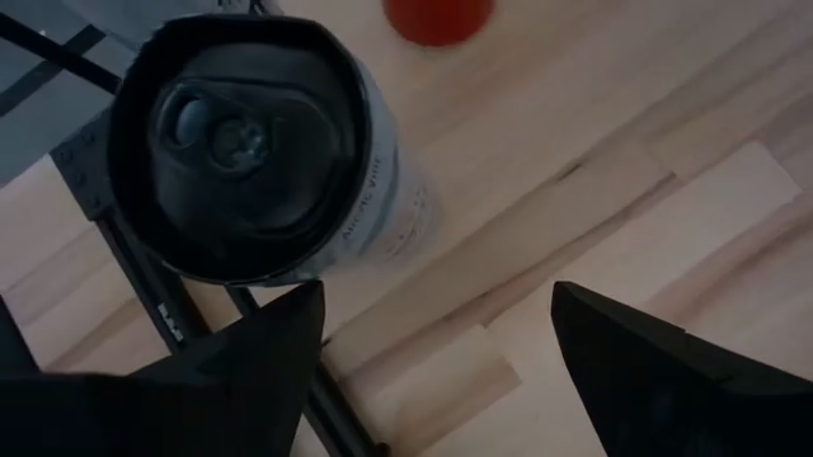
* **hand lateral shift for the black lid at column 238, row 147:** left 4 cm
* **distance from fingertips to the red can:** 16 cm
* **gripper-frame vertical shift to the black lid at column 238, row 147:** up 4 cm
